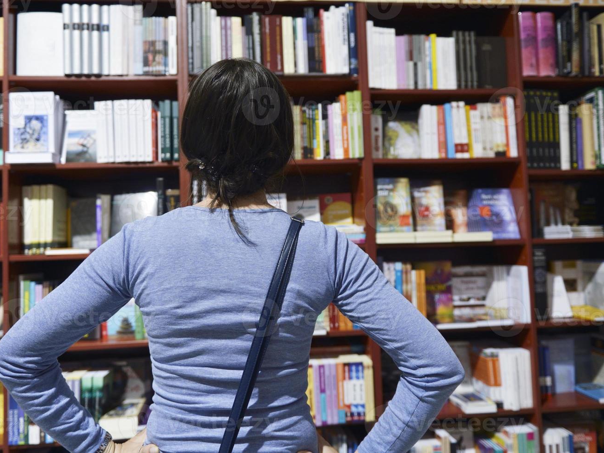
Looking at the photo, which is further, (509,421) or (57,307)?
(509,421)

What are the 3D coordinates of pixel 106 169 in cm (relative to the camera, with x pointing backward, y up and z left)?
(-183, 27, 92)

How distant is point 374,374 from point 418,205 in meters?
0.87

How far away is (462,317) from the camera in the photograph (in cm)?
205

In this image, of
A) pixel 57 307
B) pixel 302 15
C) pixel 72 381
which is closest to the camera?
pixel 57 307

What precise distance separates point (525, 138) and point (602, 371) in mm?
1324

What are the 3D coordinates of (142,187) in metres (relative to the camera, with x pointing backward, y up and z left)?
(-2.09, 0.21, 0.86)

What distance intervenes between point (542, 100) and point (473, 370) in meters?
1.44

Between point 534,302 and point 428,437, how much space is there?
2.78 ft

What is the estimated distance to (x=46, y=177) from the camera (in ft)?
6.52

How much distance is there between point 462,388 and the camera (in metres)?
2.07

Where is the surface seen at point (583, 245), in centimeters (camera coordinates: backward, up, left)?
(-238, -11, -167)

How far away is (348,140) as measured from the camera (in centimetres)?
188

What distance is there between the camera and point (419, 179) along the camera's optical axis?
2.27 metres

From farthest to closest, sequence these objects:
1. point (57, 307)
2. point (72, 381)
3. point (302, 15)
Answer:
point (302, 15) > point (72, 381) > point (57, 307)

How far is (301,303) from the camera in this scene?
0.70m

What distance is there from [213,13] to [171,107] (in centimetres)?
48

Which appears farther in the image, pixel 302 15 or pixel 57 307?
pixel 302 15

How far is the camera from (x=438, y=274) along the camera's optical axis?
6.73ft

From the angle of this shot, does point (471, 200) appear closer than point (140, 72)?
No

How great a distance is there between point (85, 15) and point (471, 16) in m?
1.97

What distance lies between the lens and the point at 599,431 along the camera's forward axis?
2171mm

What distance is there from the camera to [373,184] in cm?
188
